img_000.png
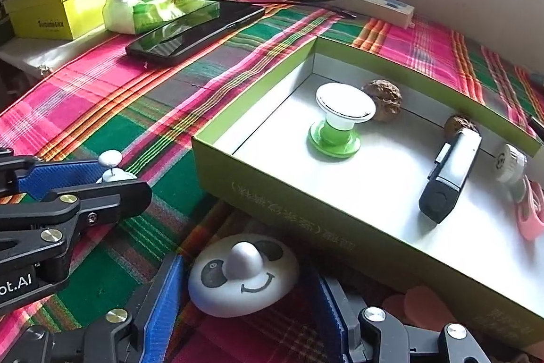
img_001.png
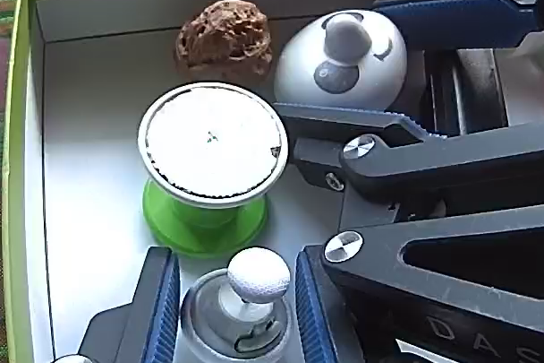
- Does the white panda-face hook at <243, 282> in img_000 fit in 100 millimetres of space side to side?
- yes
